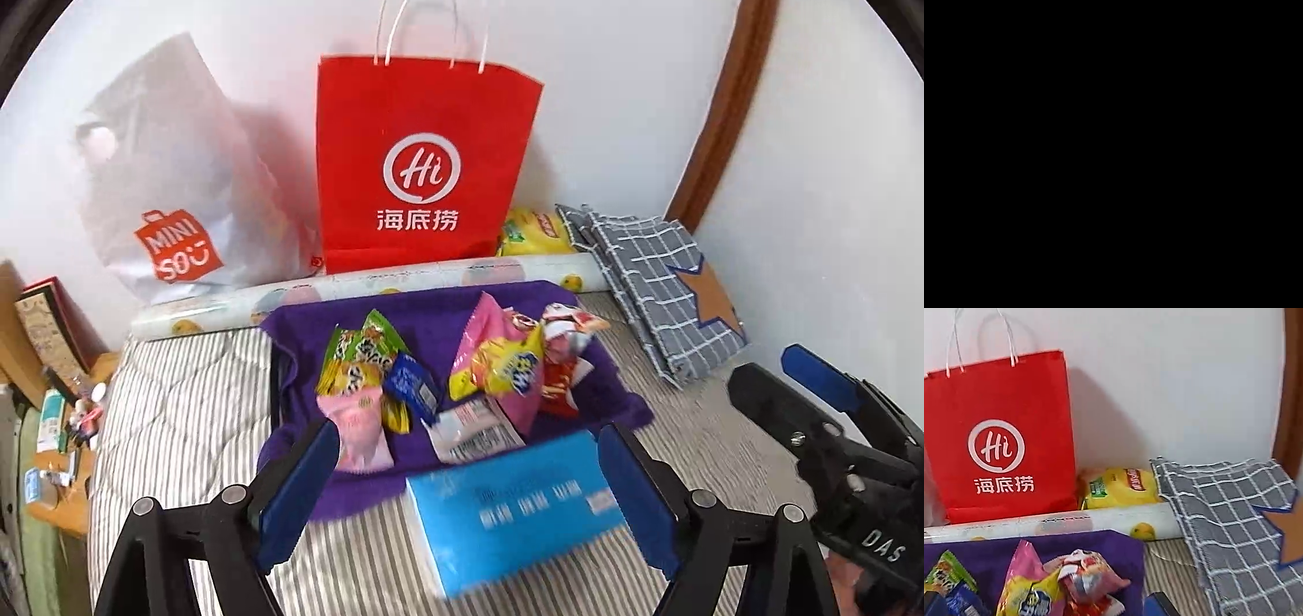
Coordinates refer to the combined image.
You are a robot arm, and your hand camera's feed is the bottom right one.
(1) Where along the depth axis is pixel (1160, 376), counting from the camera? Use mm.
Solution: 534mm
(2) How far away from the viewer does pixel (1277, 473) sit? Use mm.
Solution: 515mm
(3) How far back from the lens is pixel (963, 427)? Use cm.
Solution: 39.4cm
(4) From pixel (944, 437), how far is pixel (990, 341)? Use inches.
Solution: 7.2in
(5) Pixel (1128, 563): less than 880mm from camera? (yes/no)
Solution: yes
